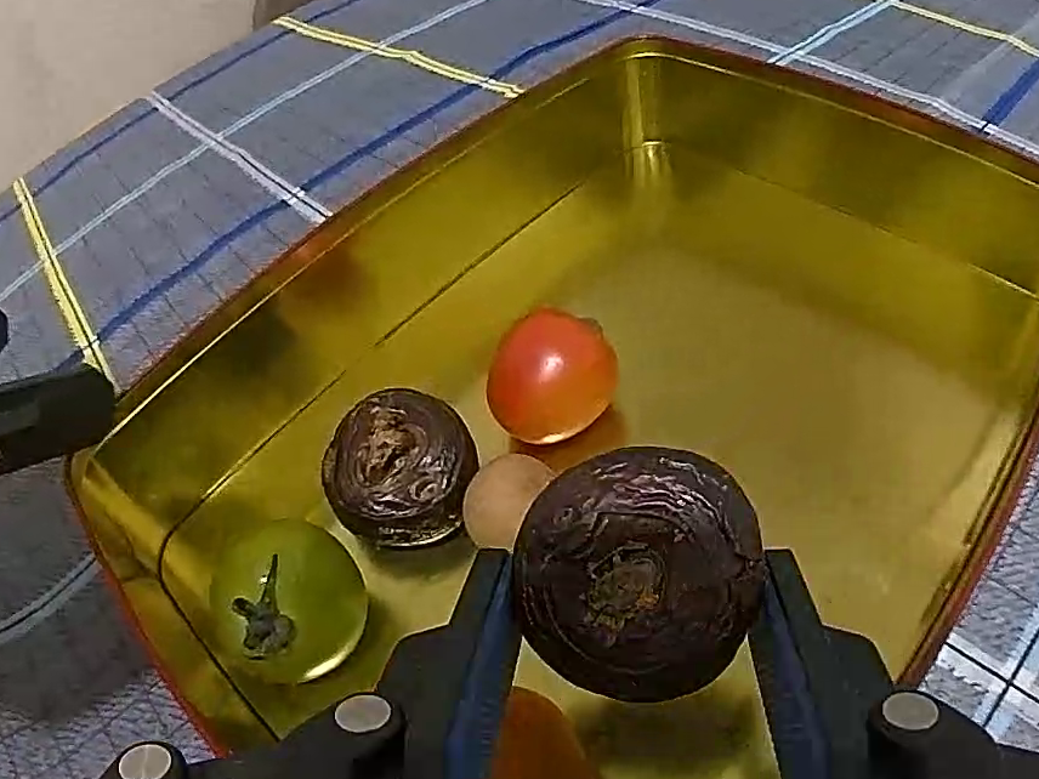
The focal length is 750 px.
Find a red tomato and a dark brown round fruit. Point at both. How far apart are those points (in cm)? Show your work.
Red tomato: at (552, 373), depth ≈ 17.8 cm
Dark brown round fruit: at (640, 559), depth ≈ 10.2 cm
Offset across the image ≈ 3.3 cm
Depth offset = 17.8 - 10.2 = 7.6 cm
Distance = √(offset across the image² + depth offset²) = √(3.3² + 7.6²) = 8.3 cm
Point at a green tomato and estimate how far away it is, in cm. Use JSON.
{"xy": [289, 592], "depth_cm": 13.5}
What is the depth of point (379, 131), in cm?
31.7
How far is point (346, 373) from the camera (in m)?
0.216
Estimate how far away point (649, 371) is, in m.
0.209
